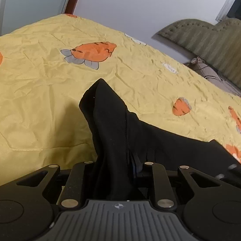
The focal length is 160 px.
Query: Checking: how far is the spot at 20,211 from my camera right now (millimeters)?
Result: 50 millimeters
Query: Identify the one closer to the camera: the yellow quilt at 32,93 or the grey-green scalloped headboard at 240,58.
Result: the yellow quilt
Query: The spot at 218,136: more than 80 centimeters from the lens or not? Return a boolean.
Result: false
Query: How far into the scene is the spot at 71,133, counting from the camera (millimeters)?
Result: 206 millimeters
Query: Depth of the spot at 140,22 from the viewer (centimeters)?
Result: 114.0 centimeters
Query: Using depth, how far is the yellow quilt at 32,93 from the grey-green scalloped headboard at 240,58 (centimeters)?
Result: 160.9 centimeters
